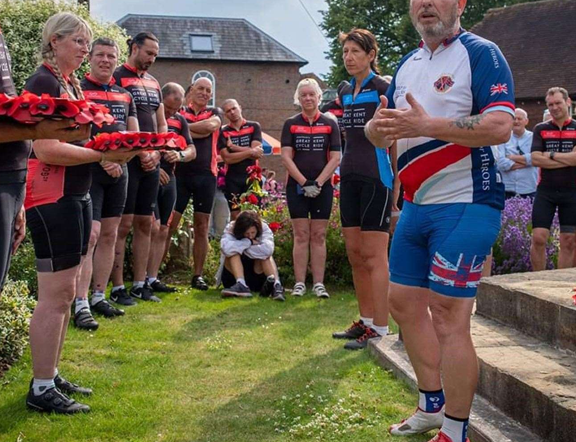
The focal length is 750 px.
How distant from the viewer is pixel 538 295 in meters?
5.24

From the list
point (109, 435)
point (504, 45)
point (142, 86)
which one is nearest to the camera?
point (109, 435)

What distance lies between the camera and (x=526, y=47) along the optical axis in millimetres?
28895

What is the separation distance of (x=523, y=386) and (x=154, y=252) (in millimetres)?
5671

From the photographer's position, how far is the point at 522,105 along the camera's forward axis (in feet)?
89.3

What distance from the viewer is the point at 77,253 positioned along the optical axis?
14.9 ft

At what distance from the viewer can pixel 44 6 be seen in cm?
1057

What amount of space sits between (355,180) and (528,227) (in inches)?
185

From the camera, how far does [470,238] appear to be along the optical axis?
11.7 feet

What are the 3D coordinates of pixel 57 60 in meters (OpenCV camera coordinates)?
(-1.41, -0.98, 4.57)

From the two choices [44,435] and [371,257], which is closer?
[44,435]

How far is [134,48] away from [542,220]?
497cm

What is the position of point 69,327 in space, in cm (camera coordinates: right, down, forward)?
(-193, 94, 673)

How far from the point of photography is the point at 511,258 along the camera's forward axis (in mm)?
9791

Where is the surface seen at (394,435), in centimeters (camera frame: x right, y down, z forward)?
(60, 120, 420)

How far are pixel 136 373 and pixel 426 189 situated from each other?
286 cm

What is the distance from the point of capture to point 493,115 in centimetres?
344

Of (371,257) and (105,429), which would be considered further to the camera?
(371,257)

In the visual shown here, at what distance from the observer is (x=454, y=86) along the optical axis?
3.67 meters

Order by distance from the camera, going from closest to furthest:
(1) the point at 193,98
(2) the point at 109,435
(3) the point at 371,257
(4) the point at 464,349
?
(4) the point at 464,349
(2) the point at 109,435
(3) the point at 371,257
(1) the point at 193,98

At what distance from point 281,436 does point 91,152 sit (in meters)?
1.90

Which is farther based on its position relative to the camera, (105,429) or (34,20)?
(34,20)

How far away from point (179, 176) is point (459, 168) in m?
6.18
